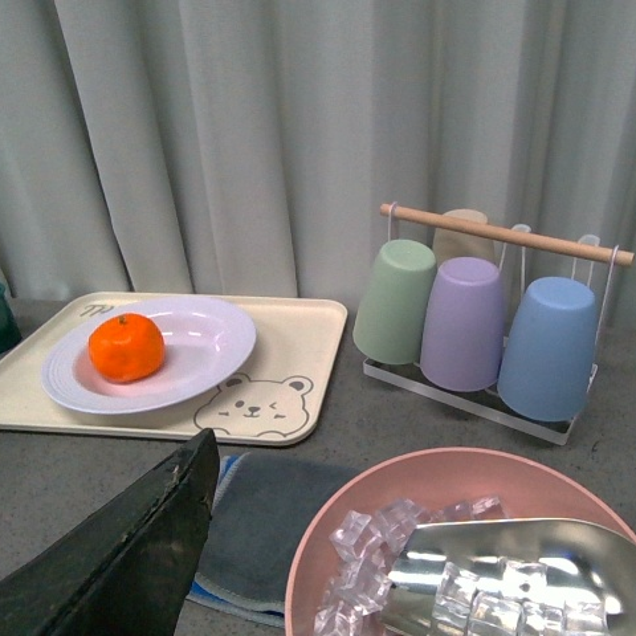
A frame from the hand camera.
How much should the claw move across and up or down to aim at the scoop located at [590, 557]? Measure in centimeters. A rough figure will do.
11 cm to the right, 18 cm down
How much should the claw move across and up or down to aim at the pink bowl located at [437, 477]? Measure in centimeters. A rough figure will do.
3 cm to the right, 20 cm down
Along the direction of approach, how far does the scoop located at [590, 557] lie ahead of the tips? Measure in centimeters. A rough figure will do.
11 cm
